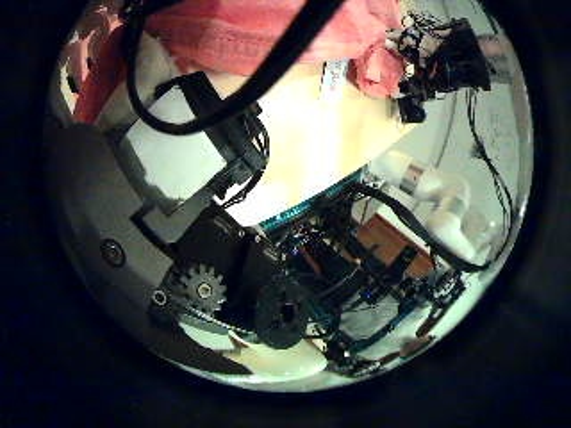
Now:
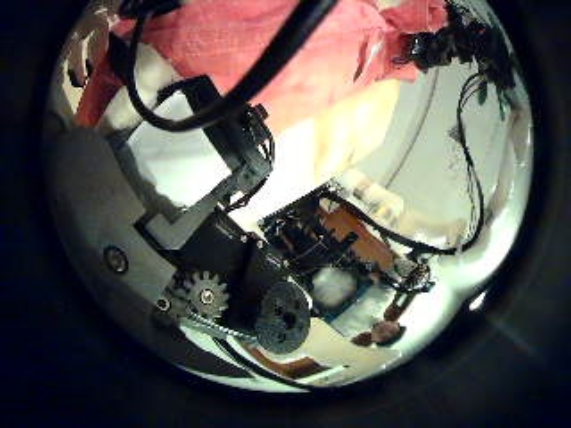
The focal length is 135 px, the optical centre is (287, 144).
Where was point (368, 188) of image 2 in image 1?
[421, 173]
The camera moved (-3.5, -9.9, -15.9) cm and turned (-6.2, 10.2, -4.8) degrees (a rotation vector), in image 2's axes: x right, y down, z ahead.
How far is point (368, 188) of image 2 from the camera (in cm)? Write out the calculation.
Match in image 1: (421, 173)
Lens distortion: too large to triangulate
Depth by eye ≈ 45.3 cm
